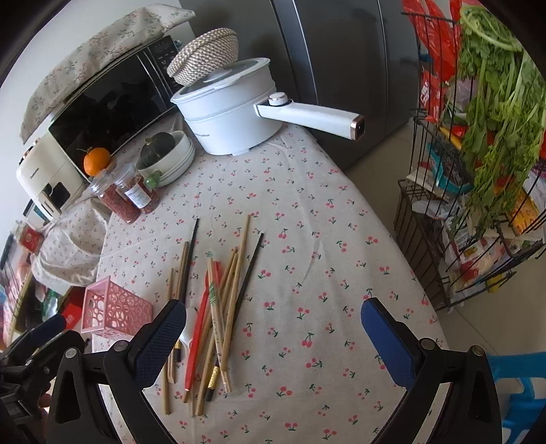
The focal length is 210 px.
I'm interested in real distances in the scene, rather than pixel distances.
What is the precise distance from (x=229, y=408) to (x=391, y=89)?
1.031 metres

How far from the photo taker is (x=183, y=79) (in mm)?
318

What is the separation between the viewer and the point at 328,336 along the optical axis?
0.212m

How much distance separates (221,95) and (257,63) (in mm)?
116

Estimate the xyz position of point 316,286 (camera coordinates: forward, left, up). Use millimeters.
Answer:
(250, -51, -57)

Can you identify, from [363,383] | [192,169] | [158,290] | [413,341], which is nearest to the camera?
[413,341]

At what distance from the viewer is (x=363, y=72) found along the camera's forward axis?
45.3 cm

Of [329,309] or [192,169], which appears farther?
[192,169]

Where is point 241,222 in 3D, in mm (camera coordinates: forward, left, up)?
(341, 55, 30)

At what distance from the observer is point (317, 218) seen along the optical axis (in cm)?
30.4

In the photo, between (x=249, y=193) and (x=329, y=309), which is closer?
(x=329, y=309)

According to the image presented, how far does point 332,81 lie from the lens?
0.424 meters

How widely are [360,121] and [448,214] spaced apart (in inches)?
7.79

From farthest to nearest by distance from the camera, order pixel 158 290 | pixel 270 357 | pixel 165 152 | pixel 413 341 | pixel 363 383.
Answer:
1. pixel 165 152
2. pixel 158 290
3. pixel 270 357
4. pixel 363 383
5. pixel 413 341

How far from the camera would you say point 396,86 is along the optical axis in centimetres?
58.4

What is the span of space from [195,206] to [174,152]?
14.9 cm

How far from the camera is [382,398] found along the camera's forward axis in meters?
0.153

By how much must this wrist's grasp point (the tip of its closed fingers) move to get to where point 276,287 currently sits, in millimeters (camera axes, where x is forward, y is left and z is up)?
(135, -1, -24)

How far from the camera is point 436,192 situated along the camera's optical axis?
10.95 inches

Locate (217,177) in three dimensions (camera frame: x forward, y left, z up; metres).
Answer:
(0.421, 0.122, 0.132)

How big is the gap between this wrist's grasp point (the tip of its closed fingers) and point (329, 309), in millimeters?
126

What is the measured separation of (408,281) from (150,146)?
0.566 meters

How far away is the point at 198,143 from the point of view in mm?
536

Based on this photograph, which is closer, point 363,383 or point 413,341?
point 413,341

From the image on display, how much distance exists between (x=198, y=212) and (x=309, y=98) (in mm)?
404

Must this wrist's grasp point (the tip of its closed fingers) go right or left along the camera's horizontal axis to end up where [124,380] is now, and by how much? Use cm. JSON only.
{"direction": "left", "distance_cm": 5.0}

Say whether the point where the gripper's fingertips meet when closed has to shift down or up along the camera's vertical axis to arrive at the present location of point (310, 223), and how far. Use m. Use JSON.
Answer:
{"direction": "up", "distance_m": 0.061}
